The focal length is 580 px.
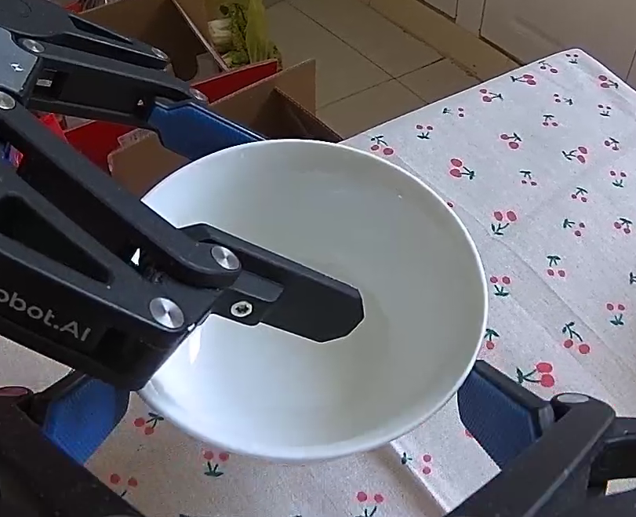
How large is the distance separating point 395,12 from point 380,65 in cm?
20.1

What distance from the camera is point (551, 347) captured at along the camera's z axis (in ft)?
0.827

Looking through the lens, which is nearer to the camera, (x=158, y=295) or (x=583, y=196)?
(x=158, y=295)

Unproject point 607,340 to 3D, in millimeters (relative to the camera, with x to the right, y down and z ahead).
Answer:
(138, 40, 253)

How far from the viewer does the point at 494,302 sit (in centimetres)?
26.6

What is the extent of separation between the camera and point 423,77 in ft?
4.336

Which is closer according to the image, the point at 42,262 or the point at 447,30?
the point at 42,262

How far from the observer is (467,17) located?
48.69 inches

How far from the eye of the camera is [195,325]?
11.0 centimetres

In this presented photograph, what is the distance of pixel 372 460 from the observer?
0.733ft

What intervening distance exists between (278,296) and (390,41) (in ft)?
4.649

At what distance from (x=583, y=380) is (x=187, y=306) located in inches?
7.89

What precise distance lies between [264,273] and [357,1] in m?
1.581

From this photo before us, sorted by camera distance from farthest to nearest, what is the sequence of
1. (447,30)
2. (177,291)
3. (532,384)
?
(447,30) > (532,384) > (177,291)

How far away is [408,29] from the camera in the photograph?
143.0 centimetres

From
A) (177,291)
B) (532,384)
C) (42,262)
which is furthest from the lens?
(532,384)

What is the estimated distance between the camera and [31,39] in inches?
5.75

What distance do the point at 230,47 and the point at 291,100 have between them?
495mm

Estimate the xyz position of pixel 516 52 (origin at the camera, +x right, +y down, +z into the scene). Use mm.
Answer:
(436, -443, 1165)

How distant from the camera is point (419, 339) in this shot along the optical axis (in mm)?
153

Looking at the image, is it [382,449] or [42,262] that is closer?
[42,262]

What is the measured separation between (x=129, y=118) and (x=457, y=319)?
123 mm

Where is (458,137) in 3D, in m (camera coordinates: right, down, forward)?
(0.084, -0.071, 0.338)
